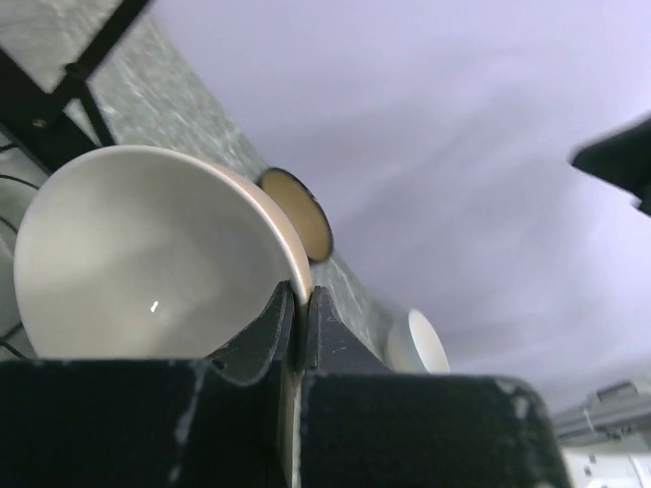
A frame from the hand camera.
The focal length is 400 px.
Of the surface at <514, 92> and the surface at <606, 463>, the surface at <514, 92> is higher.
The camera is 10 in above the table.
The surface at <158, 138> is 0 in above the table.
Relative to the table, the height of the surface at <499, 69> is 13 in.
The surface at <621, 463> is 9 in above the table.
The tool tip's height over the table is 7 in.
